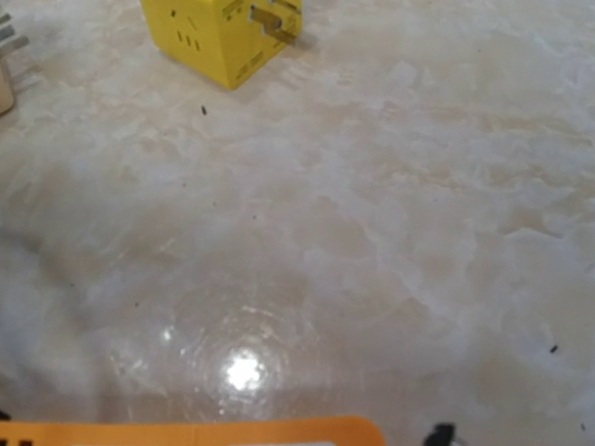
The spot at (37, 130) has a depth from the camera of 24.1 cm.
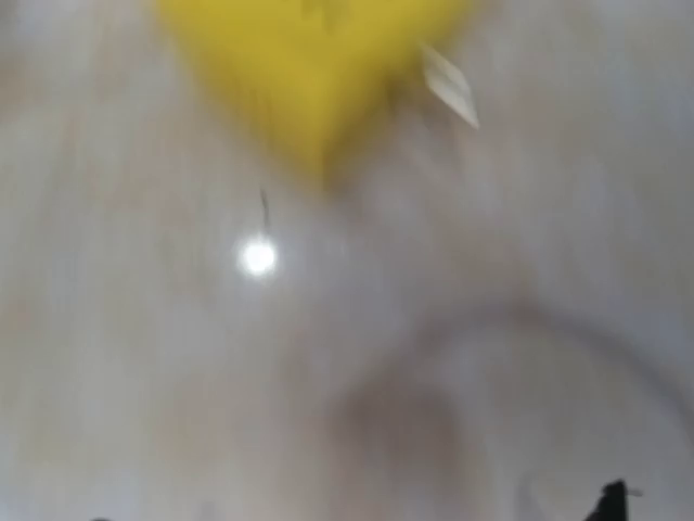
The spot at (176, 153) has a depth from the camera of 16.4 cm.
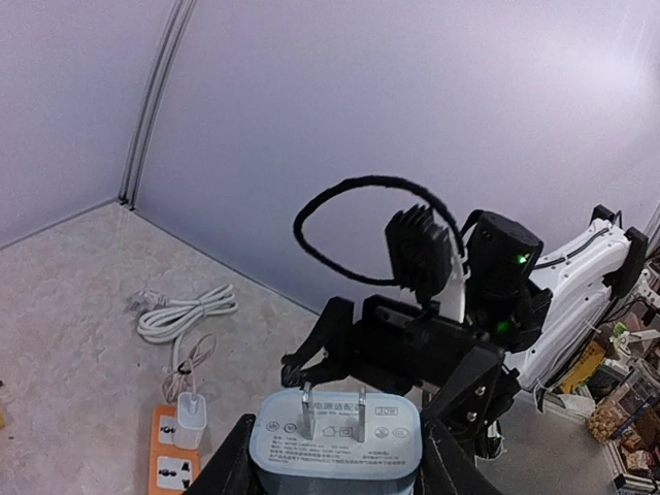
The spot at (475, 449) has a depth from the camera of 48.9 cm.
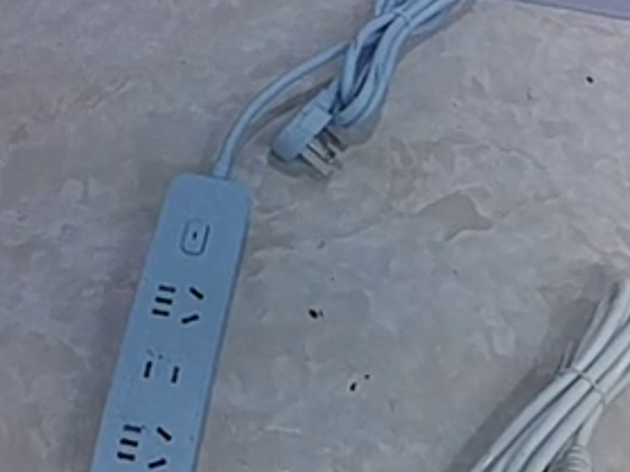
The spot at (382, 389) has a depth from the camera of 38.6 cm.
